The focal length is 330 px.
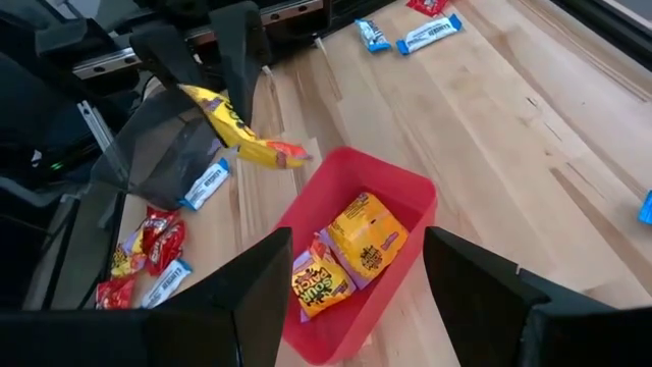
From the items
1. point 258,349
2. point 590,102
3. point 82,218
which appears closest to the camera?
point 258,349

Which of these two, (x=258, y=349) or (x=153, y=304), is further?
(x=153, y=304)

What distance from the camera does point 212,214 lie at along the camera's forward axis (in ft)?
1.559

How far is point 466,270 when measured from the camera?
7.8 cm

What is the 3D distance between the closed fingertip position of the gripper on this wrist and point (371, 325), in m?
0.228

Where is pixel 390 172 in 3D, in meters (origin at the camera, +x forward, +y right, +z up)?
(0.330, 0.059, 0.010)

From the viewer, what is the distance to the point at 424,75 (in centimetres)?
45.6

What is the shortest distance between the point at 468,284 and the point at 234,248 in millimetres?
390

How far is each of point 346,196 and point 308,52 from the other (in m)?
0.323

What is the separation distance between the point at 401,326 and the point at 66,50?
33.1 cm

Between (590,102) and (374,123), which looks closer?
(590,102)

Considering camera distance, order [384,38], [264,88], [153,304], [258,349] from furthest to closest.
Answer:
[264,88] → [384,38] → [153,304] → [258,349]

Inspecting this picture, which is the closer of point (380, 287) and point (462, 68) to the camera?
point (380, 287)

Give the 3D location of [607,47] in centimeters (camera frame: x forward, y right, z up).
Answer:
(37.1, 31.3, 15.5)

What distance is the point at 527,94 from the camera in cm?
38.1

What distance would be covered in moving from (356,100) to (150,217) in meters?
0.358

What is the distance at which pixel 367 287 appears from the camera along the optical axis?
0.334 meters

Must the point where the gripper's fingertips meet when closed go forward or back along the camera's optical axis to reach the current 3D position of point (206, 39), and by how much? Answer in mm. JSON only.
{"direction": "forward", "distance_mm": 114}

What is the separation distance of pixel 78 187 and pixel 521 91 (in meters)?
1.749

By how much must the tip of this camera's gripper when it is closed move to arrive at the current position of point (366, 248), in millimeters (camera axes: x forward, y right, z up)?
(238, 25, -50)

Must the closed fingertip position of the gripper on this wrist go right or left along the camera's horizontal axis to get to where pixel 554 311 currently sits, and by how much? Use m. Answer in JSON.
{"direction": "right", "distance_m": 0.027}

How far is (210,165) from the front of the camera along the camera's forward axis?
53.1 cm

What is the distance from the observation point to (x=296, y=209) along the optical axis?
34.8 cm

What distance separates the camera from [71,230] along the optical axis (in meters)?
2.063

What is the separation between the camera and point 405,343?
299 millimetres

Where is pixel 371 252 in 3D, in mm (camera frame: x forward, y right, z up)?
(344, 41, -72)

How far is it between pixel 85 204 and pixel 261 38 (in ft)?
8.261
